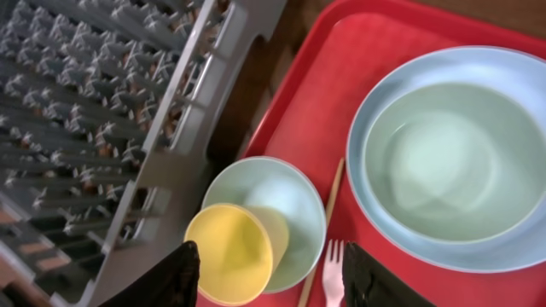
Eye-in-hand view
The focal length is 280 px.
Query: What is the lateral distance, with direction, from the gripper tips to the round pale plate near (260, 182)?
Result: left: 1.1 cm
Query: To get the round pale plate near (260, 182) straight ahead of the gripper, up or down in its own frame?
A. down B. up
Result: A
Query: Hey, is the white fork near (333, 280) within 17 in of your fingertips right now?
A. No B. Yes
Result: B
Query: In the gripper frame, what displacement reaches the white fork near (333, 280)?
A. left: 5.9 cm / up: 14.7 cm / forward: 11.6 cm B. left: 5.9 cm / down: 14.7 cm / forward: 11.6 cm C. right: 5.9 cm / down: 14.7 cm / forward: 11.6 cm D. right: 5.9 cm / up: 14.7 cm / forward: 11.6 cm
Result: C
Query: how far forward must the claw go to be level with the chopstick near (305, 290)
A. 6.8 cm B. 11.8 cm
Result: B
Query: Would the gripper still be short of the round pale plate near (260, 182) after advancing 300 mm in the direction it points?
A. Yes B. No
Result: B
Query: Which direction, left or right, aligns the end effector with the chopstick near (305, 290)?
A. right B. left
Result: A
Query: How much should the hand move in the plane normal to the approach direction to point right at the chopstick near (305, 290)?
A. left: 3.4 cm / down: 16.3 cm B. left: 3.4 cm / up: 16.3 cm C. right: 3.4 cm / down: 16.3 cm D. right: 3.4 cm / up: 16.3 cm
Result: C
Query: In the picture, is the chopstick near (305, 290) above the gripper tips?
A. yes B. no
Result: B
